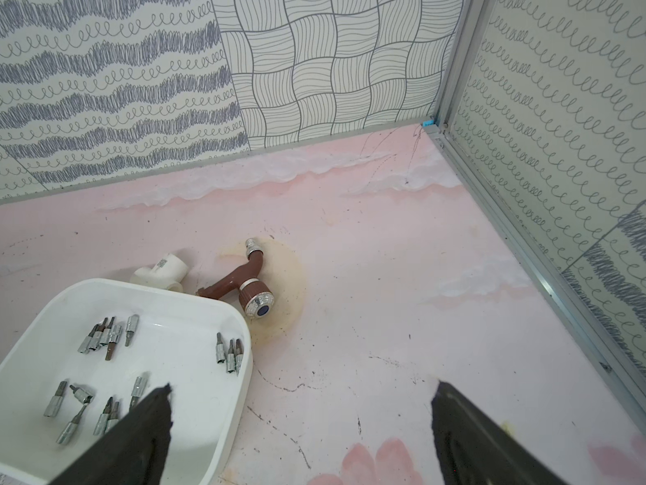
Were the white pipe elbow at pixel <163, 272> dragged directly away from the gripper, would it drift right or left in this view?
left
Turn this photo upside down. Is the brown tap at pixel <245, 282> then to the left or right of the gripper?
right
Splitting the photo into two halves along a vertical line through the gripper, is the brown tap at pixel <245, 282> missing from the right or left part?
right
